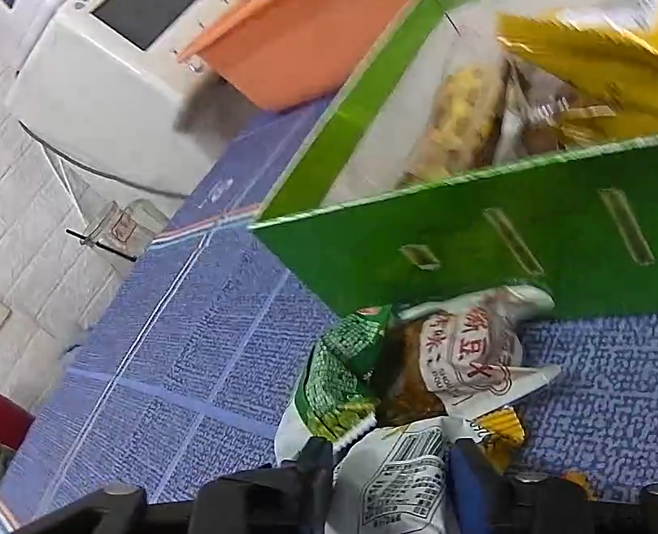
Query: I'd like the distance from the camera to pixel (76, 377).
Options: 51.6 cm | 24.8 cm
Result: 51.6 cm
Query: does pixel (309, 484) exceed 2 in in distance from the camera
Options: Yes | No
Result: Yes
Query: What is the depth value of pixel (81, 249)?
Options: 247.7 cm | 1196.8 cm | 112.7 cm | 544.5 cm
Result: 112.7 cm
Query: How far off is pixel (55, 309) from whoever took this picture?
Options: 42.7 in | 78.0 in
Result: 42.7 in
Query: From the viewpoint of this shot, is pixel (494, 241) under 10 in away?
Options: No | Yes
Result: Yes
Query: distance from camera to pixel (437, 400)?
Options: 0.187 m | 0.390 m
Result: 0.187 m
